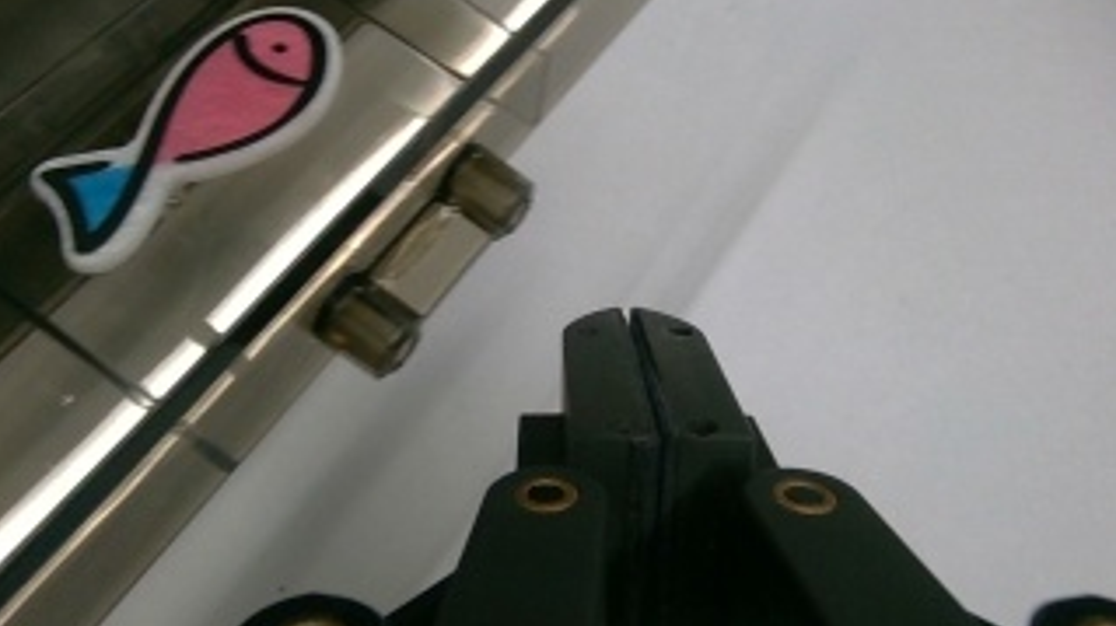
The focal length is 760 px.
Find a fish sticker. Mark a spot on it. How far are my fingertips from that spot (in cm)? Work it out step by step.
Where the fingertips would meet: pixel (624, 376), depth ≈ 11.4 cm
Fish sticker: pixel (246, 89), depth ≈ 11.5 cm
Forward = object depth − fingertip depth = 11.5 − 11.4 = 0.1 cm
Right of the fingertips ≈ -5.7 cm
Down from the fingertips ≈ -4.4 cm
Straight-line distance = √(forward² + right² + down²) = √(0.1² + (-5.7)² + (-4.4)²) = 7.2 cm
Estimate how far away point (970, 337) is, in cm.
19.7
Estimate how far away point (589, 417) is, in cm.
8.4
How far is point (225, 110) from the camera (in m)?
0.113
